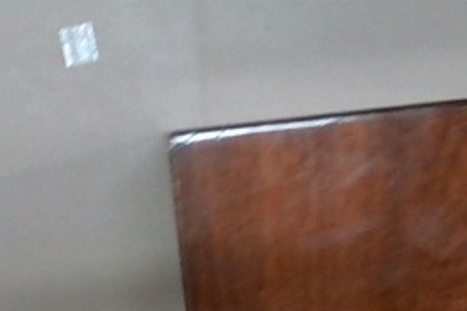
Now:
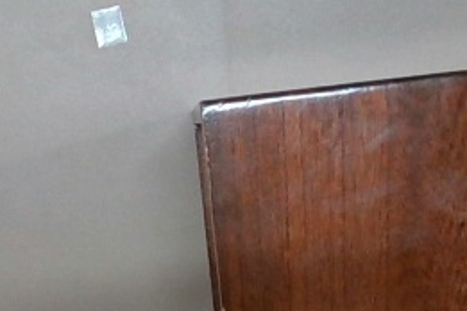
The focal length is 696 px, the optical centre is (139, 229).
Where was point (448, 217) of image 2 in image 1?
[430, 254]
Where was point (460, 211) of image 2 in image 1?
[443, 248]
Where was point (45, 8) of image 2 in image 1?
[12, 25]
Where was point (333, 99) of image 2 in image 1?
[309, 130]
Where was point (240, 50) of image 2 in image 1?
[215, 70]
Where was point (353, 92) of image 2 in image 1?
[330, 122]
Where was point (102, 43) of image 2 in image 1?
[72, 62]
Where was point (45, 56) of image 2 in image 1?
[12, 75]
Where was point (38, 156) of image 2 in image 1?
[5, 179]
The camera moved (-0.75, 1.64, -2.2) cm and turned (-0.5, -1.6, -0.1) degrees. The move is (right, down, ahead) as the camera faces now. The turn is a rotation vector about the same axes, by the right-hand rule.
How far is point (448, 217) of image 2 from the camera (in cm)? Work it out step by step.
In image 1: (430, 254)
Lens distortion: small
Without the rotation = (430, 254) rotated by (0.5, 1.6, 0.1) degrees = (453, 249)
Shift in y = 249 - 217 = 32 px
Pixels from centre = 249 - 229 = 20 px
Depth = (focal length * move down - pixels from centre * move ahead) / shift = (696 * 1.64 - 20 * (-2.2)) / 32 = (1141.44 - (-44)) / 32 = 1185.44 / 32 = 37.0 cm
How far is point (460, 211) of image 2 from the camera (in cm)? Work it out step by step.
In image 1: (443, 248)
Lens distortion: small
Without the rotation = (443, 248) rotated by (0.5, 1.6, 0.1) degrees = (466, 243)
Shift in y = 243 - 211 = 32 px
Pixels from centre = 243 - 229 = 14 px
Depth = (focal length * move down - pixels from centre * move ahead) / shift = (696 * 1.64 - 14 * (-2.2)) / 32 = (1141.44 - (-30.8)) / 32 = 1172.24 / 32 = 36.6 cm
